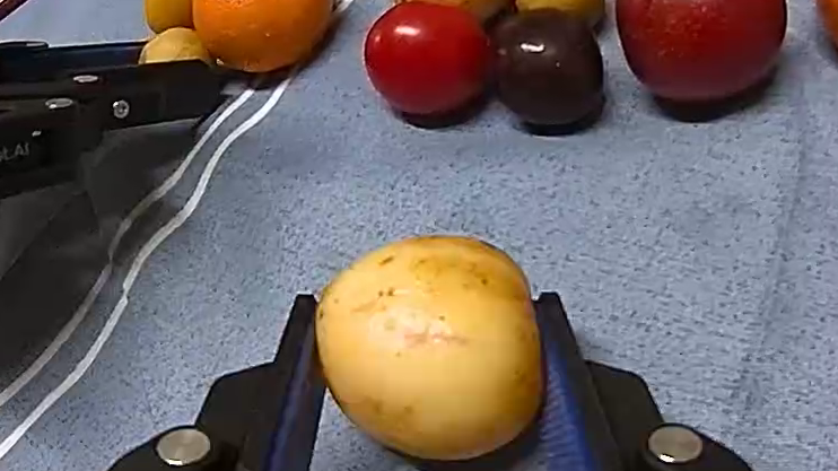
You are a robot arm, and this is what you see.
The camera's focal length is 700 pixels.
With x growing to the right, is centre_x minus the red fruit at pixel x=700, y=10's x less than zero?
Yes
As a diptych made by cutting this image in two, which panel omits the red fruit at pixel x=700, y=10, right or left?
Left
